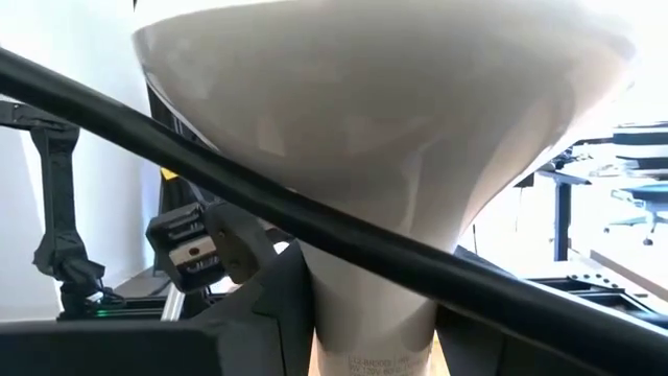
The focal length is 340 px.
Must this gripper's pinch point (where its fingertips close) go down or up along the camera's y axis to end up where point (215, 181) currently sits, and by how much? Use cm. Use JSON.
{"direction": "up", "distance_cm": 2.0}

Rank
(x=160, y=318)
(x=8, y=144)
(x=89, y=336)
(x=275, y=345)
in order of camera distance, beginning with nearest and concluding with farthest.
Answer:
(x=89, y=336) → (x=275, y=345) → (x=160, y=318) → (x=8, y=144)

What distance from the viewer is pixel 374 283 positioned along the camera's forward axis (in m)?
0.075

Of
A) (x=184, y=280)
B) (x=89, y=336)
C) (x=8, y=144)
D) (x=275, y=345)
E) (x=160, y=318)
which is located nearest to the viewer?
(x=89, y=336)

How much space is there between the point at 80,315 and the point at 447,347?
77.2cm

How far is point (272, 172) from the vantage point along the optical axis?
0.063 meters

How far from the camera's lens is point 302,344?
77 mm

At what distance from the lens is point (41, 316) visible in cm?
217.7

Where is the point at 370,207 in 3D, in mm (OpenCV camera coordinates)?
(6, 4, 66)

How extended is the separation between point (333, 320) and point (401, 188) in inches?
1.62

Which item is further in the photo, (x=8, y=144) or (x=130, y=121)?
(x=8, y=144)

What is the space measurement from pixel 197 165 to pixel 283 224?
0.018 meters

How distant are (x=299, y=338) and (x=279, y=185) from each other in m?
0.036

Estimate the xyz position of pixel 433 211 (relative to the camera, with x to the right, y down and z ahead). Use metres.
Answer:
(0.018, 0.004, 0.066)

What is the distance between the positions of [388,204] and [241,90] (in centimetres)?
3.3

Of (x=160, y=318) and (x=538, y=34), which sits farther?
(x=160, y=318)

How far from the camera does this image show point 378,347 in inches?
3.20

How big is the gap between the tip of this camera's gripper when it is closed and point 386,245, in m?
0.055

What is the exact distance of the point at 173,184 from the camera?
57.3 cm

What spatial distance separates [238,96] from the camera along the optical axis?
0.055m

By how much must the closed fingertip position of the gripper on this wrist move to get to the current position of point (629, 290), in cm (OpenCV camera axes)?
(46.4, 14.8, 43.7)

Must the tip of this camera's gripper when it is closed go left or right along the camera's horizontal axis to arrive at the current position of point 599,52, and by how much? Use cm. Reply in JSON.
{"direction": "right", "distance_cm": 2.9}

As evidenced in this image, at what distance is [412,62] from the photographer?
0.049 m

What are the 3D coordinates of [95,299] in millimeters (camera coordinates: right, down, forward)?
(-466, 211, 638)

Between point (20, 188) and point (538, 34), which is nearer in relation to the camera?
point (538, 34)

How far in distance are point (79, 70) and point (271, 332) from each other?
3.177 meters

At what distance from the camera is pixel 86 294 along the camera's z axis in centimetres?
62.6
